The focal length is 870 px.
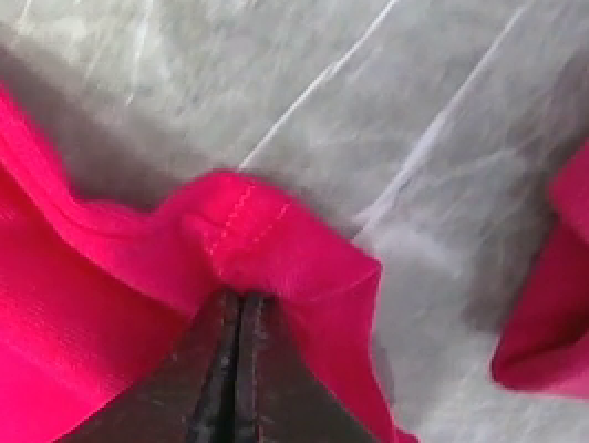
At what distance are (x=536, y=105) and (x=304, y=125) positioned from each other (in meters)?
0.038

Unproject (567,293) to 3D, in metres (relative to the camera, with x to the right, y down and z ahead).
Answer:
(0.047, 0.012, 0.150)

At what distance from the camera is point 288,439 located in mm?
85

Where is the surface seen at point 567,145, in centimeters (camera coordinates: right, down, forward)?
(4.6, -1.3, 14.7)

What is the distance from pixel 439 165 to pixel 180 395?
6.6 cm

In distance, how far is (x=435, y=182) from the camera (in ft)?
0.480

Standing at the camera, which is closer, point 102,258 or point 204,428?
point 204,428

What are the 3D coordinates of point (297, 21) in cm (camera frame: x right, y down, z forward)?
(0.0, -2.9, 12.7)

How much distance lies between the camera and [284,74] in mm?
132

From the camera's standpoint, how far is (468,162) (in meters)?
0.145

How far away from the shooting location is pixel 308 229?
14.2cm

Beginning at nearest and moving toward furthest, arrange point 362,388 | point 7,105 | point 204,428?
1. point 204,428
2. point 7,105
3. point 362,388

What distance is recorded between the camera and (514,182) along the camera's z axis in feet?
0.488

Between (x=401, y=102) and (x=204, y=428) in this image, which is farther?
(x=401, y=102)

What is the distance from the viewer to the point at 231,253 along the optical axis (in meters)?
0.140

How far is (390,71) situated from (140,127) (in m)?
0.039

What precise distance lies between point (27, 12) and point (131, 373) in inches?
2.37

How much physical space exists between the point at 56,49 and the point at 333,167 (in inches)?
1.85

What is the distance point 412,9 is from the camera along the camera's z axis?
0.129 metres

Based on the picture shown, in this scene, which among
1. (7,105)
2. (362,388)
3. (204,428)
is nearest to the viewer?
(204,428)

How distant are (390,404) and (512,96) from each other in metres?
0.067

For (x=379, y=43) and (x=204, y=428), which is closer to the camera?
(x=204, y=428)

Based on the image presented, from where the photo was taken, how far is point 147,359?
0.145m
